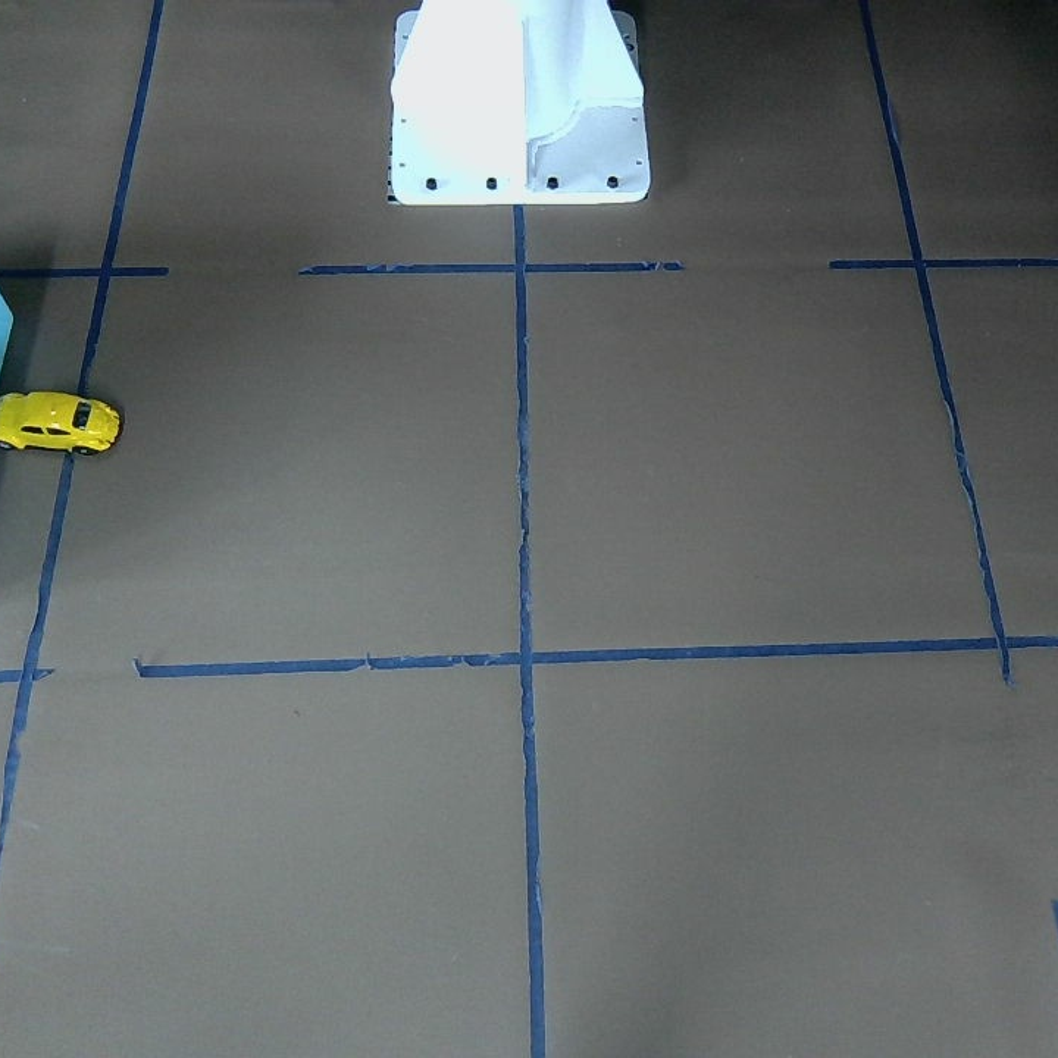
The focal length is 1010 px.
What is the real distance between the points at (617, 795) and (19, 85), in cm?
95.5
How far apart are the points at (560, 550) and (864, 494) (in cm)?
27.8
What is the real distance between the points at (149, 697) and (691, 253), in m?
0.642
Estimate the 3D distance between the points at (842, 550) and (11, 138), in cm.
91.9
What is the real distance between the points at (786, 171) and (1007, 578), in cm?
48.3
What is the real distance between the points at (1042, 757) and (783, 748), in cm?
20.9
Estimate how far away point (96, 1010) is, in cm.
71.7
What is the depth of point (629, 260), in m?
1.007
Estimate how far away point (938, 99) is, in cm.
111.7
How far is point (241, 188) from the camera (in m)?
1.017
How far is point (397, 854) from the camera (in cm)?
76.9
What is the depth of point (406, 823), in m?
0.776
